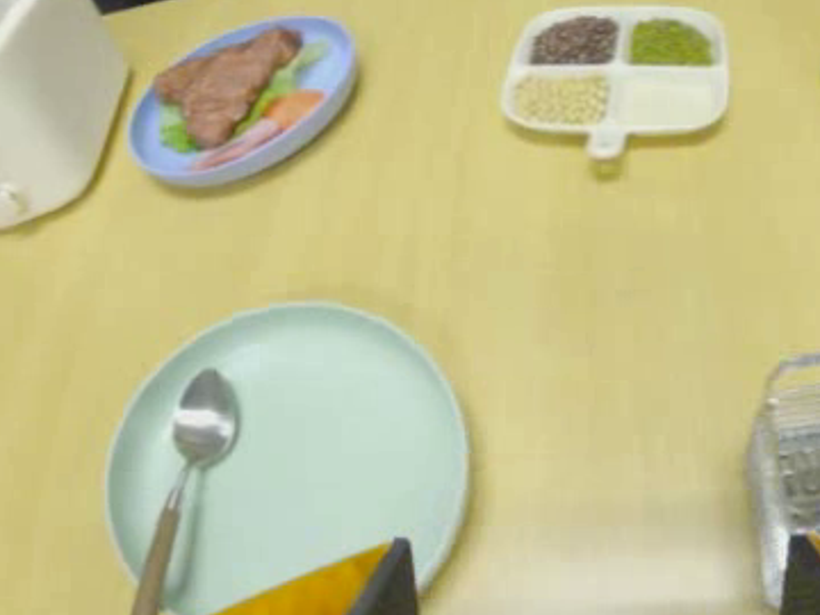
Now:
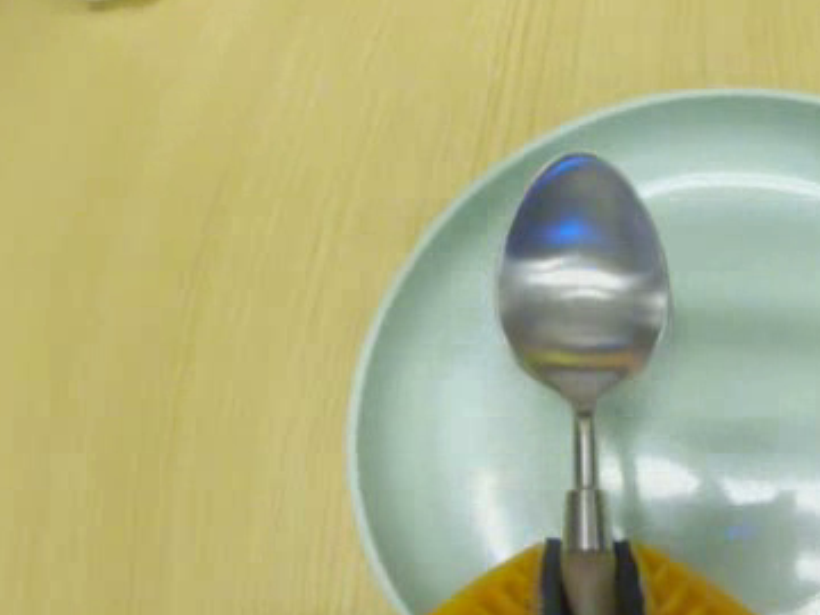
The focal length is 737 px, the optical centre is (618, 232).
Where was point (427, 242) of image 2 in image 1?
[142, 393]
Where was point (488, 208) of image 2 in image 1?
[178, 375]
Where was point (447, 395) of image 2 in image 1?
[159, 467]
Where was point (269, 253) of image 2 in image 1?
[91, 397]
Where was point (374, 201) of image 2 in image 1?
[142, 369]
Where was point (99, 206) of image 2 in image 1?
[5, 366]
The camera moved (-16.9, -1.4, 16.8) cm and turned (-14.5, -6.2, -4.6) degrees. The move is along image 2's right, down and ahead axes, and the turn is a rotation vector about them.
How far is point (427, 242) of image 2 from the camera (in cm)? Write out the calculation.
Same point in image 1: (142, 393)
Lens distortion: too large to triangulate
Estimated depth ≈ 20.1 cm
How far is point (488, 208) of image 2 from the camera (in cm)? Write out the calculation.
Same point in image 1: (178, 375)
Lens distortion: too large to triangulate
Estimated depth ≈ 21.2 cm
